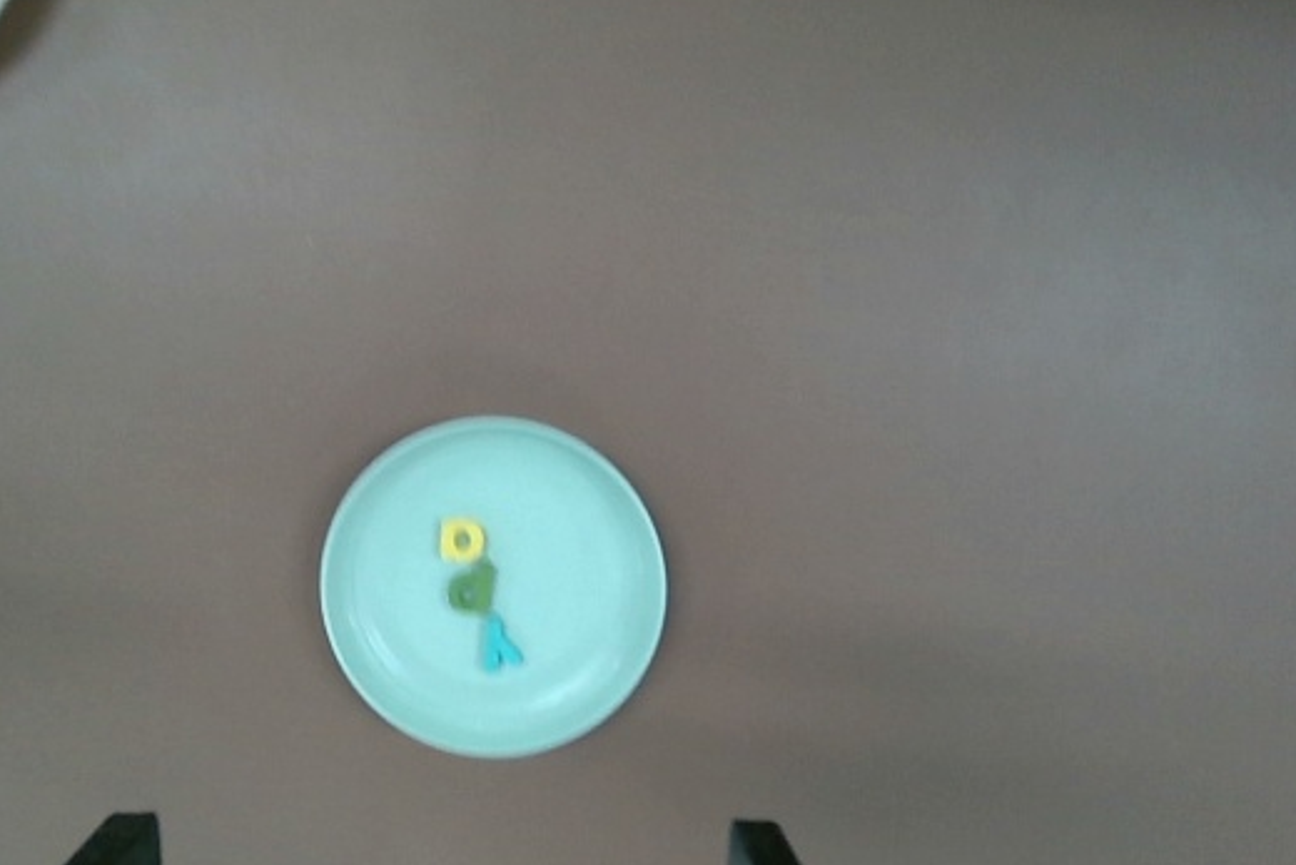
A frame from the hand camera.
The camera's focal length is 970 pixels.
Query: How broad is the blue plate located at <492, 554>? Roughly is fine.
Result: approx. 0.20 m
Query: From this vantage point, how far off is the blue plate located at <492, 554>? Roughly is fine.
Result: approx. 0.57 m
